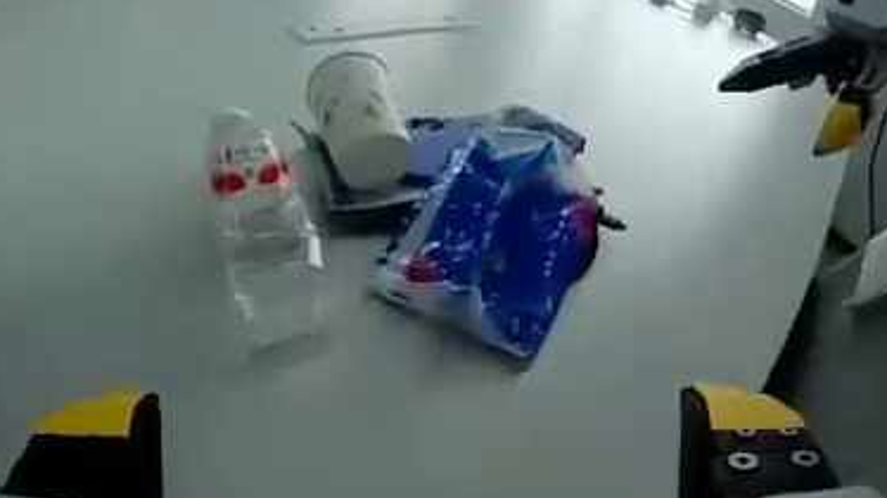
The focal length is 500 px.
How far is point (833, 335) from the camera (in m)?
0.30
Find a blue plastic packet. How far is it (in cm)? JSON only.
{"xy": [492, 247], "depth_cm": 29.1}
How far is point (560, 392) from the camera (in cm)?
25.0
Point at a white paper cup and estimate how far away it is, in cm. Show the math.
Location: (349, 100)
Edge pixels: (337, 53), (379, 189)
Size in pixels = sqrt((379 - 337)^2 + (189 - 53)^2) = 142 px
Physical size ≈ 10.2 cm
Distance from the camera = focal length * physical size / size in pixels = 500 * 10.2 / 142 = 35.9 cm
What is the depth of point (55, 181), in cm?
30.5
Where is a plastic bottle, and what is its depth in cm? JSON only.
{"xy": [266, 231], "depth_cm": 25.0}
